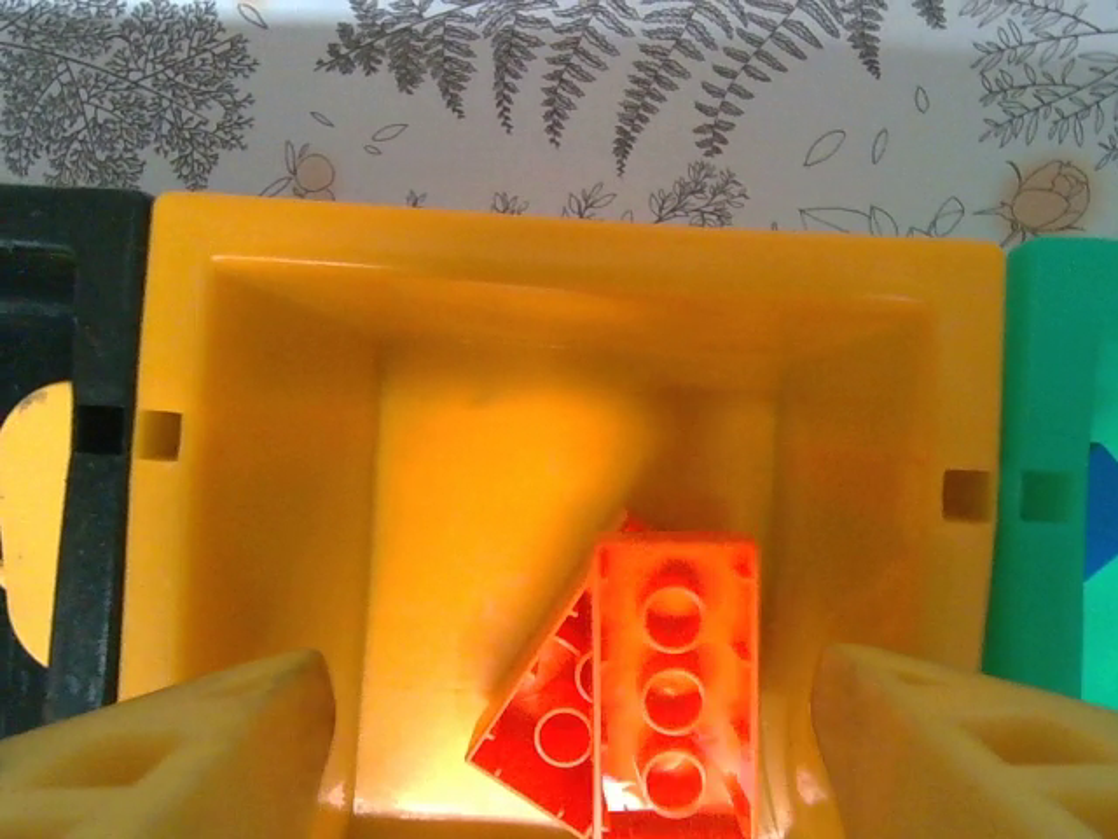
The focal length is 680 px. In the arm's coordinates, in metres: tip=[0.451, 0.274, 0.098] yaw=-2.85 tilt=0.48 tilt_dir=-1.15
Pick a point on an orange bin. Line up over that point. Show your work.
Orange bin: at (402, 409)
Going straight down, the gripper lands at: (584, 606)
Offset right in the image: about -0.046 m
Offset up in the image: about 0.043 m
Image right, in the arm's axes = (cos(yaw), sin(yaw)) = (cos(-2.85), sin(-2.85)) = (-0.958, -0.287)
Image up, in the arm's axes = (-sin(yaw), cos(yaw)) = (0.287, -0.958)
Move = offset right * image right + offset up * image up = -0.046 * (-0.958, -0.287) + 0.043 * (0.287, -0.958) = (0.056, -0.028) m
Goal = tip + move = (0.451, 0.274) + (0.056, -0.028) = (0.507, 0.246) m
Distance to move = sqrt(0.056^2 + (-0.028)^2) = 0.063 m
Lined up to begin with (within 0.02 m)? 0.063 >= 0.02, so no
